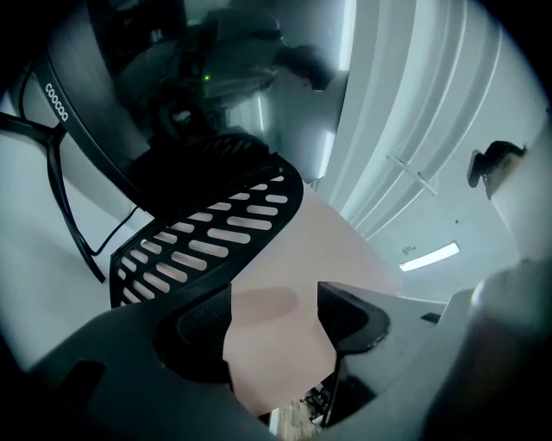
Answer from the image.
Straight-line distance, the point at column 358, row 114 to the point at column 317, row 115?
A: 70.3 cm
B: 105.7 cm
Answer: A
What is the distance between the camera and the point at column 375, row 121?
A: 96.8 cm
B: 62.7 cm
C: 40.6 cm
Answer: B
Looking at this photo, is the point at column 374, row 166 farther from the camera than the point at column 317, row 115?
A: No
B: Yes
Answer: B
